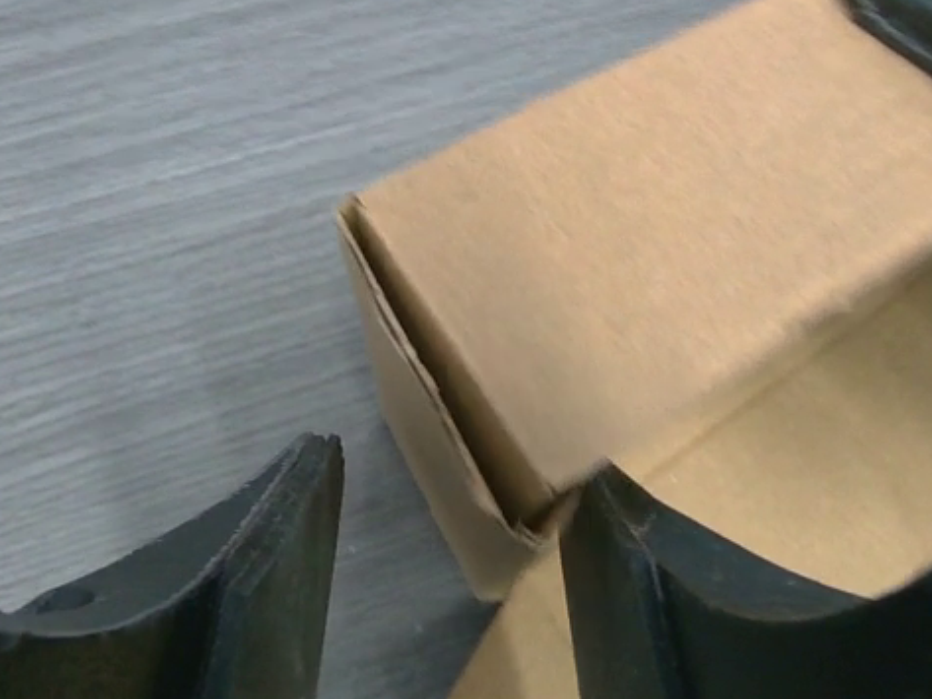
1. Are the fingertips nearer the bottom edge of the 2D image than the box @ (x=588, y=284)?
yes
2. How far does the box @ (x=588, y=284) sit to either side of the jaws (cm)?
right by 1.9
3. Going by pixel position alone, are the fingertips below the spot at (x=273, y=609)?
no
